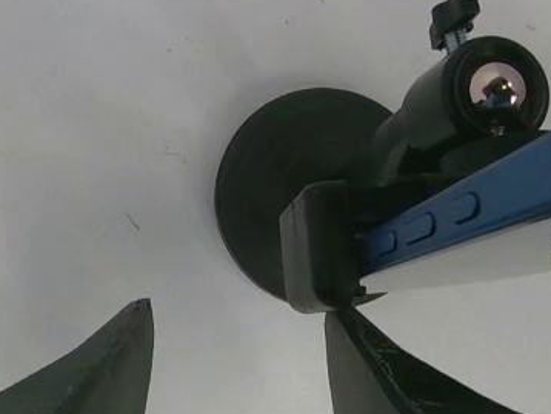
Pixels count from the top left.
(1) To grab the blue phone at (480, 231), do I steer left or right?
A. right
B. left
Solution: A.
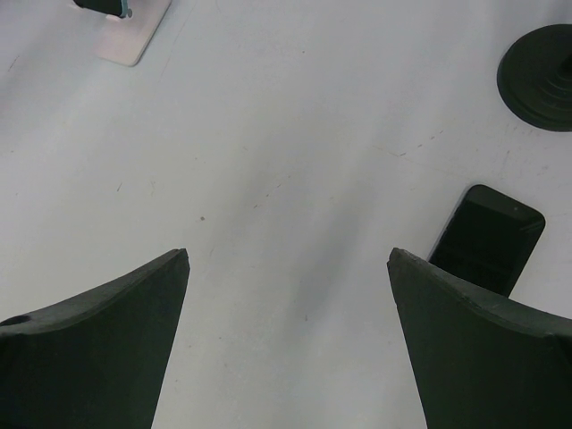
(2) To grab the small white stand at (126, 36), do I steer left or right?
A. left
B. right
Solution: A.
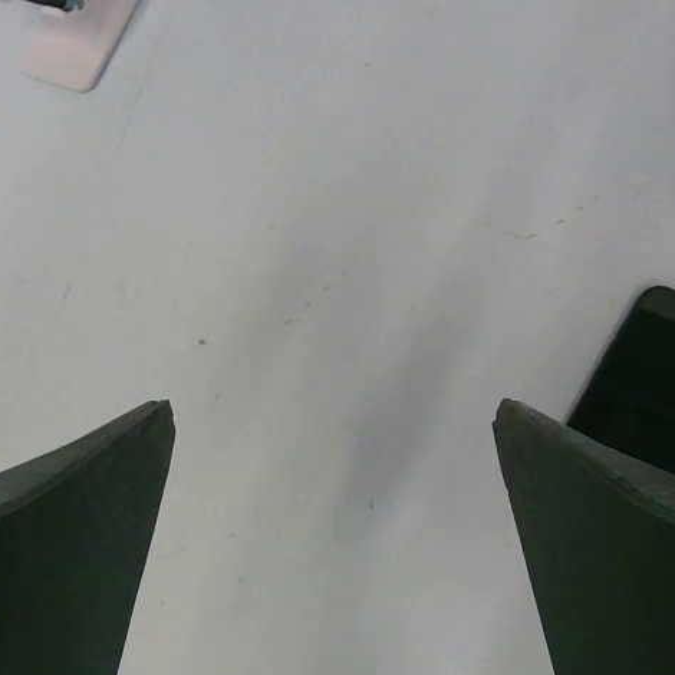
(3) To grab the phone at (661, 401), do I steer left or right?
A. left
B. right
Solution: B.
